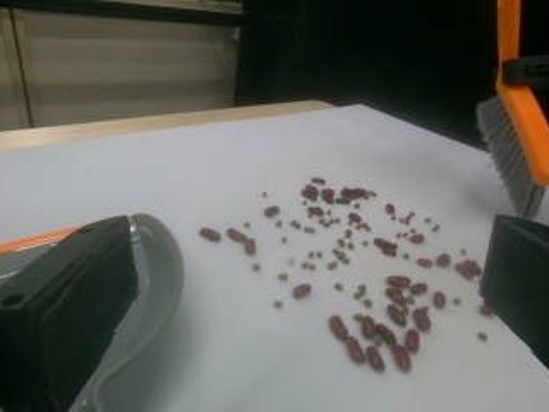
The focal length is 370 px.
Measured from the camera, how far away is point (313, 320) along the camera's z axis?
0.23m

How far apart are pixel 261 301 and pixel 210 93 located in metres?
1.63

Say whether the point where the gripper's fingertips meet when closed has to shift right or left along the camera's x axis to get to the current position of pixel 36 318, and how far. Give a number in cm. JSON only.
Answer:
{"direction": "left", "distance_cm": 4.5}

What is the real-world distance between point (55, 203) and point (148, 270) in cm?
11.4

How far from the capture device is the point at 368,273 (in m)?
0.27

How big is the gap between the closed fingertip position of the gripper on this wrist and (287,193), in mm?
249

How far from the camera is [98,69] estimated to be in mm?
1378

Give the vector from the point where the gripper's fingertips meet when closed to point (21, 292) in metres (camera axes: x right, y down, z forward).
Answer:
(-0.049, 0.006, -0.054)

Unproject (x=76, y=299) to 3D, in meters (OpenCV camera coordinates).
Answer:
(-0.036, 0.017, 0.066)

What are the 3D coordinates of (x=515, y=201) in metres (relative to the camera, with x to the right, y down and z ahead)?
(0.243, -0.004, 0.376)

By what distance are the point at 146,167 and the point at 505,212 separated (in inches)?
14.81

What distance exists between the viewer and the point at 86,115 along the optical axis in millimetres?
1428

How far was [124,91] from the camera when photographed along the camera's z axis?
4.841 feet

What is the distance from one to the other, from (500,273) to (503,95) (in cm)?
33.7

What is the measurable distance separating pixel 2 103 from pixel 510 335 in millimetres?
1487

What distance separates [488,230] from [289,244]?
0.21m

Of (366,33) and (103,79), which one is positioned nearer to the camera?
(366,33)

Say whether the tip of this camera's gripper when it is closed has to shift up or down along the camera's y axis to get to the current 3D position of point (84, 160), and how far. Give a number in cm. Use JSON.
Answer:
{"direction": "up", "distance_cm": 5.1}

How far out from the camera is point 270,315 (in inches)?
8.81

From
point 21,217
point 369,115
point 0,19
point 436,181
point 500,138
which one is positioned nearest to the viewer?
point 21,217

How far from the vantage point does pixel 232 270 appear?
254 mm

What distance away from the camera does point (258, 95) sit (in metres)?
1.58

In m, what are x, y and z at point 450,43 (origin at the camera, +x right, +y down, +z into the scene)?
(0.431, -0.398, 0.912)

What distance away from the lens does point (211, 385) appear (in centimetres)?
18.0

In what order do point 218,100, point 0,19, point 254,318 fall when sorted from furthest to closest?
point 218,100 → point 0,19 → point 254,318

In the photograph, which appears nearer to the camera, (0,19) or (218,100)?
(0,19)
